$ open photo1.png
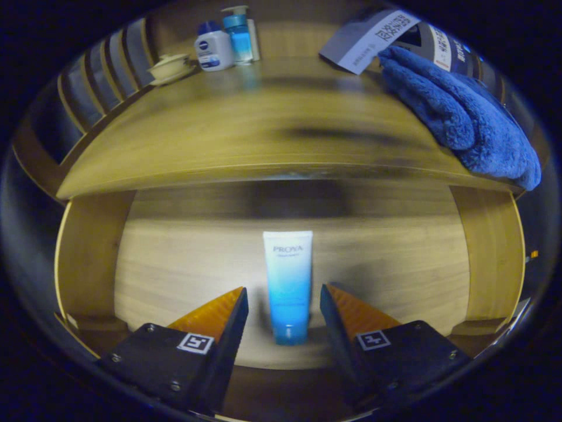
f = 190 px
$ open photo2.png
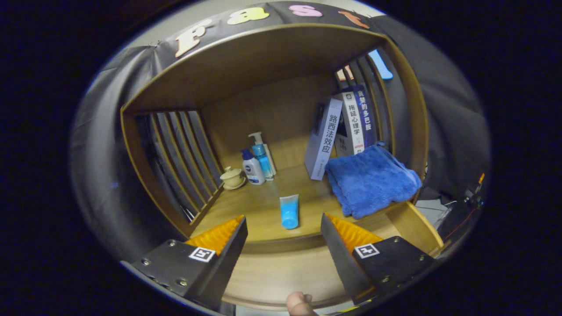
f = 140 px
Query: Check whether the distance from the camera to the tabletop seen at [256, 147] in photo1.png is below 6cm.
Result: No.
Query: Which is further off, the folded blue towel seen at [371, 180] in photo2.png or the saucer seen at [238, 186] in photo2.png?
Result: The saucer.
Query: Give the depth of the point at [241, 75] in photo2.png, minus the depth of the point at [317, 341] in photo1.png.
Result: 14.1cm.
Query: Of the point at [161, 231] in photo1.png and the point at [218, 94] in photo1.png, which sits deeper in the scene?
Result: The point at [161, 231] in photo1.png.
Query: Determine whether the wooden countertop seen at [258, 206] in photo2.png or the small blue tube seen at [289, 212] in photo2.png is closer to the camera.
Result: The small blue tube.
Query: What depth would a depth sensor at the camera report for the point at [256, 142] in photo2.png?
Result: 46.6cm.
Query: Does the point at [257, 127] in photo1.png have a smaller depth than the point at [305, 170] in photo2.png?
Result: Yes.
